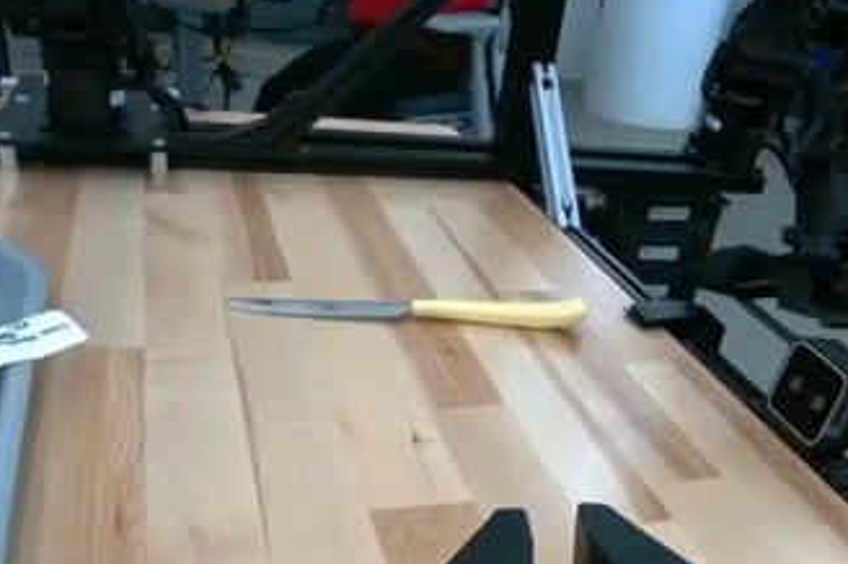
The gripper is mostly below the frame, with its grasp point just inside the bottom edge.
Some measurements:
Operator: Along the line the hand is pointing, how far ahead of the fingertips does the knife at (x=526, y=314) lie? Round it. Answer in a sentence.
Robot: The knife at (x=526, y=314) lies ahead of the gripper tips, along the gripper axis, by 41 centimeters.
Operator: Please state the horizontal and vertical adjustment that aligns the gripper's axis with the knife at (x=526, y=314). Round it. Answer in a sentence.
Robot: In the gripper's own frame, pointing the fingers straight at the knife at (x=526, y=314) calls for a shift of 1 centimeter to the right and 7 centimeters down.
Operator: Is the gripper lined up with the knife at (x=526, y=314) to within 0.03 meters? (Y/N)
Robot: N
